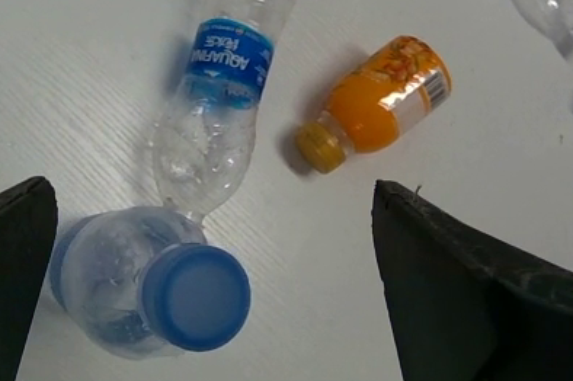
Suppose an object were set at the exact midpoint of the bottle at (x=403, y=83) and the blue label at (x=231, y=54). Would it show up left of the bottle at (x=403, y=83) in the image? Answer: yes
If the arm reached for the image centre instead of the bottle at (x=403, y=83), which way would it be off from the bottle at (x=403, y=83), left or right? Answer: left
